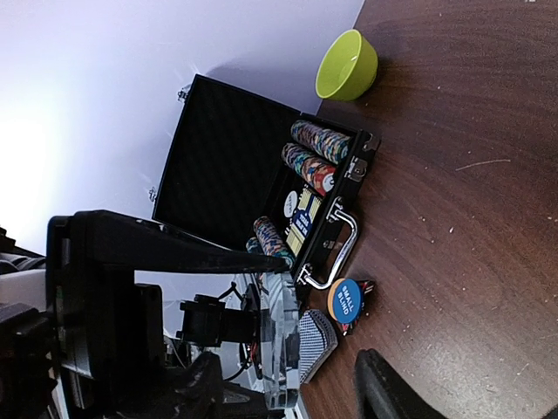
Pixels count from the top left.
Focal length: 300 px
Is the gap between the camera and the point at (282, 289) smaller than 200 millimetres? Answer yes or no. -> Yes
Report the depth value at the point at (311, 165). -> The range from the camera to the point at (311, 165) is 400 millimetres.
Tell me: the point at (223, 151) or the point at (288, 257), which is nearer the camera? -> Of the point at (223, 151) and the point at (288, 257), the one in front from the camera's view is the point at (288, 257).
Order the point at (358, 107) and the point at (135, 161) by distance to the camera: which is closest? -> Measured from the camera, the closer of the point at (358, 107) and the point at (135, 161) is the point at (358, 107).
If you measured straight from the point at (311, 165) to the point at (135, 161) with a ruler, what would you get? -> Measured point to point, the point at (311, 165) and the point at (135, 161) are 370 millimetres apart.
